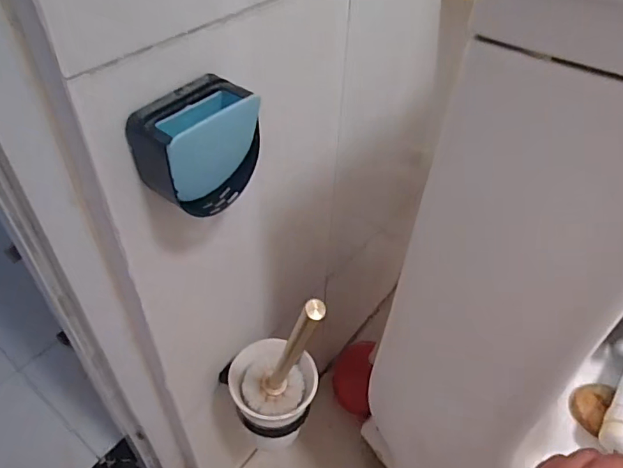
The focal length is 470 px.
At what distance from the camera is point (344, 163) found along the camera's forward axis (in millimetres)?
612

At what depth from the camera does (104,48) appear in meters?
0.29

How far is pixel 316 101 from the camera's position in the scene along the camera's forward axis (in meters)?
0.51

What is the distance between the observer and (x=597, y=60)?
225 mm

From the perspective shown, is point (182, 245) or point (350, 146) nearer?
point (182, 245)

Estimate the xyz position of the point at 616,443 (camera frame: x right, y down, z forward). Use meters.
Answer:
(0.263, 0.181, 0.424)

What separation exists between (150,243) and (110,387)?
236mm

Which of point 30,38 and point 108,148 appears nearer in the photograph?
point 30,38

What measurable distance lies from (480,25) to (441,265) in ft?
0.55

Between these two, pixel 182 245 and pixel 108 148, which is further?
pixel 182 245

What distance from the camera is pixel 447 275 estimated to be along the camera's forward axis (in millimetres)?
358

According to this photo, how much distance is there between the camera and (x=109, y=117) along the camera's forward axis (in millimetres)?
309

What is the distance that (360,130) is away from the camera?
0.60 meters

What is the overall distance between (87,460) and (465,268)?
0.69 metres

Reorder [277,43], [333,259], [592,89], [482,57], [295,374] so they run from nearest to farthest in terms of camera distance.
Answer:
[592,89], [482,57], [277,43], [295,374], [333,259]

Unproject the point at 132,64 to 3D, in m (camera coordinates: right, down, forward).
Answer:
(-0.120, -0.114, 0.313)

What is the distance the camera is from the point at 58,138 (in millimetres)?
319

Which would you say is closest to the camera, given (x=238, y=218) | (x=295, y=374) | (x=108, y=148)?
(x=108, y=148)

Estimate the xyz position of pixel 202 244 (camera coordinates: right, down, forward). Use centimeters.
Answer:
(-10.6, 1.0, 45.3)

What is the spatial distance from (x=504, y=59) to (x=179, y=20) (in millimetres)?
217

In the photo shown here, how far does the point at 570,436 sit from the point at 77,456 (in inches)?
27.43

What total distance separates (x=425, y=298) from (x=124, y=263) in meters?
0.25

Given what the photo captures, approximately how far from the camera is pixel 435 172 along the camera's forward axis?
12.60 inches
